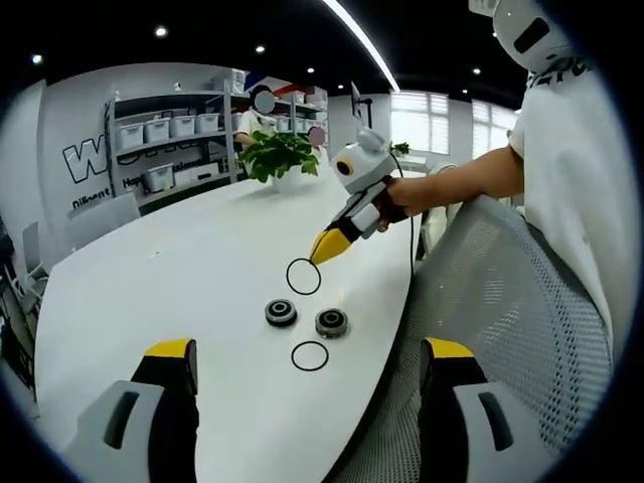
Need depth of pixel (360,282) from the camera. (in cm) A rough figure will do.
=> 36cm.
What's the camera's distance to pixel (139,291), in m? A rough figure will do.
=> 0.32m.
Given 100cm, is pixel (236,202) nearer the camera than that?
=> Yes.
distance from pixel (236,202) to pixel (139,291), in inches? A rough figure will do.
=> 24in.
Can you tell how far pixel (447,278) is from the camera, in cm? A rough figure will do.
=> 27cm.
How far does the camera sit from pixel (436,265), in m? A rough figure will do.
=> 0.32m.
